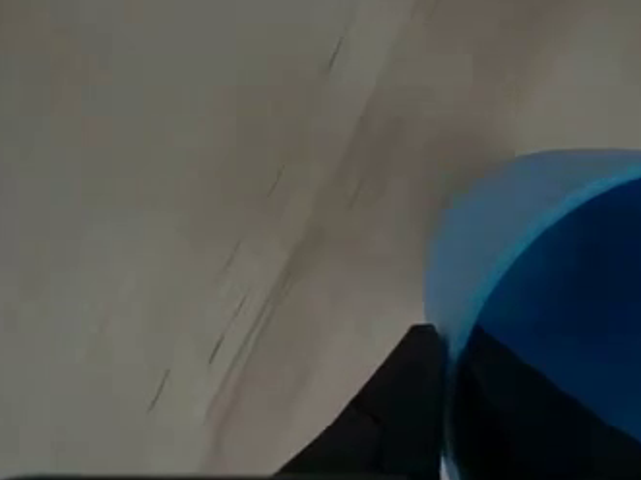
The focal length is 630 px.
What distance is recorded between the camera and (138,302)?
191 mm

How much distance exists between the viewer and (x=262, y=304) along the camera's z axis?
0.195 m

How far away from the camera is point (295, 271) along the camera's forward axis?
0.636 ft

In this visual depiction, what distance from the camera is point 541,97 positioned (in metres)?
0.190

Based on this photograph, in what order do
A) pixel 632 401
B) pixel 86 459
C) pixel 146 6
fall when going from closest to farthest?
pixel 632 401
pixel 146 6
pixel 86 459

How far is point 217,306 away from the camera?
0.636ft

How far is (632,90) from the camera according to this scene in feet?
0.631

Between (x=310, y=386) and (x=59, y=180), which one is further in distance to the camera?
(x=310, y=386)

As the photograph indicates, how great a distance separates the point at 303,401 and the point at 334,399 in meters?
0.010

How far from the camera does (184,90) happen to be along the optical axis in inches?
7.10

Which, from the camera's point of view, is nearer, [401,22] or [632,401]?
[632,401]

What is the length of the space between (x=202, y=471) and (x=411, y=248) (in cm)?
9.8

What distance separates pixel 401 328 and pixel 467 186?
5.0 centimetres

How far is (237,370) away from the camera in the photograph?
7.82 inches

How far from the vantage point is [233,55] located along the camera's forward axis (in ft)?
0.589

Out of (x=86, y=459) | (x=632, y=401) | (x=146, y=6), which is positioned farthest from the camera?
(x=86, y=459)

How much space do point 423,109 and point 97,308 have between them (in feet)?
0.368

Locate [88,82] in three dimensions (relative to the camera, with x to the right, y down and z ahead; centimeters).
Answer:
(-6.2, -4.2, 17.8)

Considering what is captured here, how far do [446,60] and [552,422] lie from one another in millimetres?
140

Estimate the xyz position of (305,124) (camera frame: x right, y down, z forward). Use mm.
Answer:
(-4, -33, 185)

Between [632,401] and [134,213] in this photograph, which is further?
[134,213]

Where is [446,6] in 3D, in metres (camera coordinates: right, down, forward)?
(0.037, -0.068, 0.182)

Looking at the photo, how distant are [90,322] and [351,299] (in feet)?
0.253
